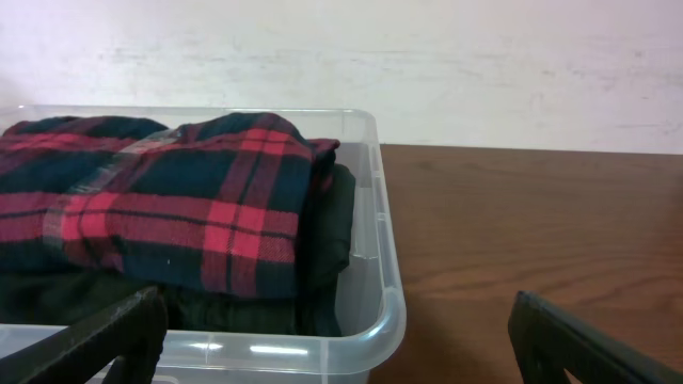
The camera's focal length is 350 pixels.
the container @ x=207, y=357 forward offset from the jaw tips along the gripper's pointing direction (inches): 0.7
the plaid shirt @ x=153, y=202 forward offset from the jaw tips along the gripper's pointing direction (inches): 3.7
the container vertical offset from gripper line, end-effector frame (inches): down: 1.5
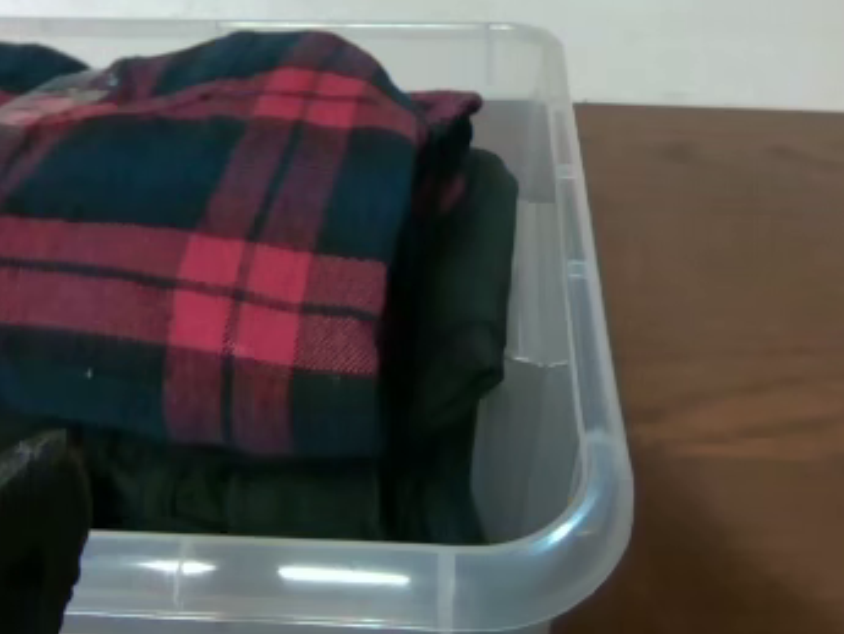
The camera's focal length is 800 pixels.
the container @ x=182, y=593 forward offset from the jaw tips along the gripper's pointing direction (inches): 0.7
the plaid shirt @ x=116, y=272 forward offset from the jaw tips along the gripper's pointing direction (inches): 3.3
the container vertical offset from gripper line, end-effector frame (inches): down: 1.5
